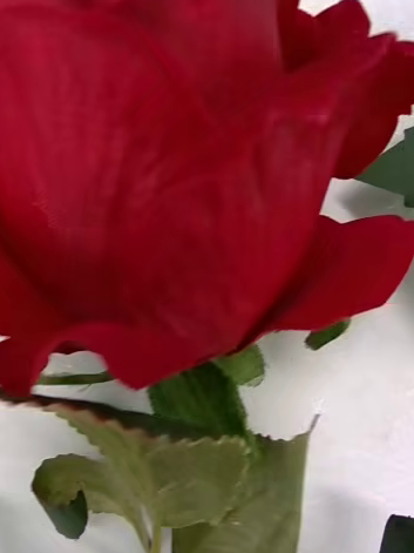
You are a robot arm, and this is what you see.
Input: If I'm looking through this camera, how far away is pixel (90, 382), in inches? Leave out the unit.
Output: 4.7
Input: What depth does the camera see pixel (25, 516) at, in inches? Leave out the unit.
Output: 4.9
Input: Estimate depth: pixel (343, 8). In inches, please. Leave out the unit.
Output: 4.4
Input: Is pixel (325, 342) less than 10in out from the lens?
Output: yes
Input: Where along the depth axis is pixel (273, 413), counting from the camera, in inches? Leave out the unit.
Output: 5.0
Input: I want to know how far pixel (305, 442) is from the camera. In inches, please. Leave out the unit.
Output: 5.1
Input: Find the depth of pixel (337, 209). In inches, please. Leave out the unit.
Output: 4.7
